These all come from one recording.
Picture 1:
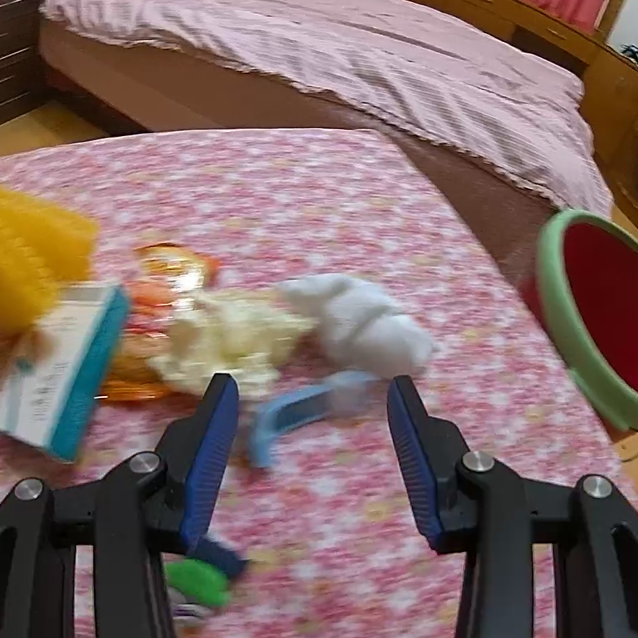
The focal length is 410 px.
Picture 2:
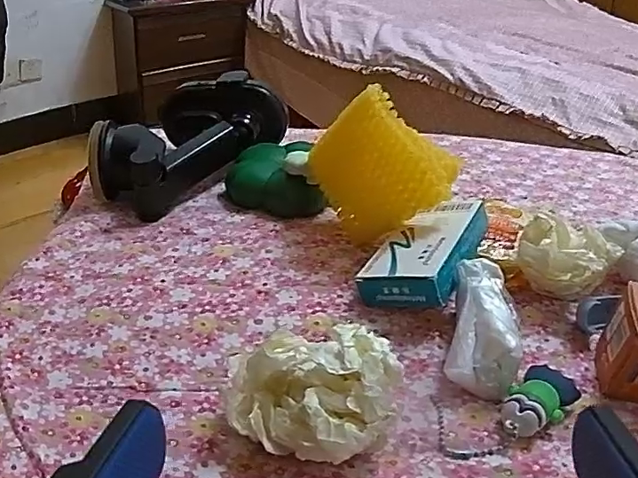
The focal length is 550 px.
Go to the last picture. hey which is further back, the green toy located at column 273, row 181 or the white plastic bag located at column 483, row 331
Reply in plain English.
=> Looks like the green toy.
